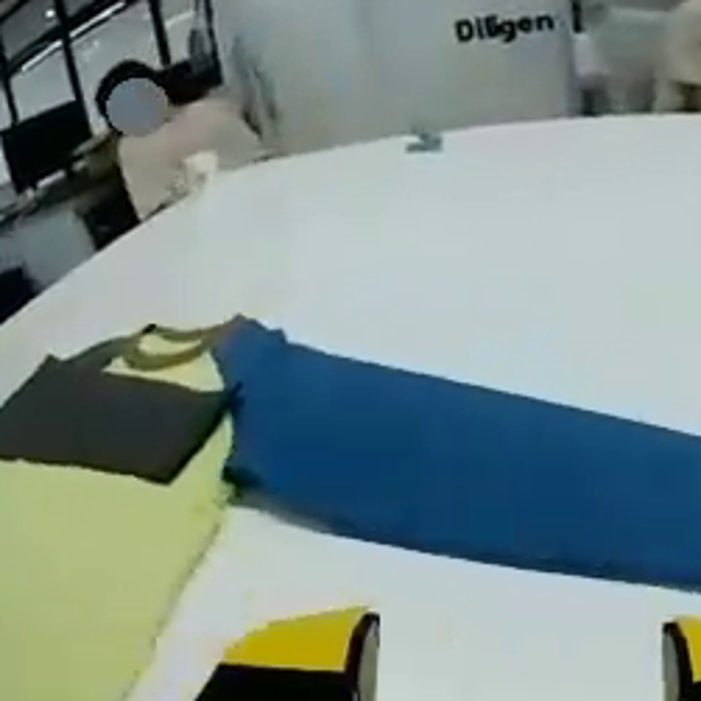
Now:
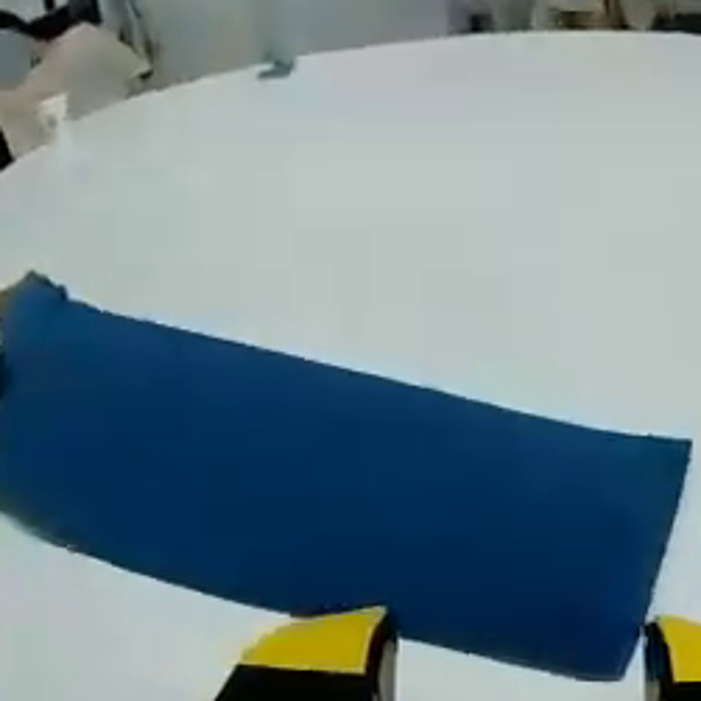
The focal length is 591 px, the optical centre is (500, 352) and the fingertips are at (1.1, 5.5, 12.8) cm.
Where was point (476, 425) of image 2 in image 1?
[650, 444]
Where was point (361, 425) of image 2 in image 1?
[567, 442]
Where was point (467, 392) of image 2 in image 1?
[638, 417]
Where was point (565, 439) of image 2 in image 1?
out of view
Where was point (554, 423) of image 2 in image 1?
out of view
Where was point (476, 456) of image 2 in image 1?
[659, 465]
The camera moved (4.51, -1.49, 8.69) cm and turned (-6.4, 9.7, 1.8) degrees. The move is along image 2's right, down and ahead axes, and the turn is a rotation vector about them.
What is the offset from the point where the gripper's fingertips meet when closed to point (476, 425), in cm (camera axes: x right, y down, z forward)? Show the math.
Match in image 1: (650, 444)
Lens distortion: too large to triangulate
Estimated depth ≈ 21.9 cm
Right of the camera = (x - centre x) × depth / focal length = (476 - 500) × 21.9 / 591 = -0.9 cm
Down from the camera = (y - centre y) × depth / focal length = (425 - 352) × 21.9 / 591 = 2.7 cm
Offset = (right, down, depth) - fingertips = (-0.9, 2.7, 21.9) - (1.1, 5.5, 12.8) = (-2.0, -2.8, 9.1) cm
Between the fingers? no
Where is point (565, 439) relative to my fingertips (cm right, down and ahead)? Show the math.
Match in image 1: out of view, so can't triangulate
Estimated depth ≈ 21.1 cm
Right of the camera = (x - centre x) × depth / focal length = (565 - 500) × 21.1 / 591 = 2.3 cm
Down from the camera = (y - centre y) × depth / focal length = (439 - 352) × 21.1 / 591 = 3.1 cm
Offset = (right, down, depth) - fingertips = (2.3, 3.1, 21.1) - (1.1, 5.5, 12.8) = (1.2, -2.4, 8.3) cm
Between the fingers? no
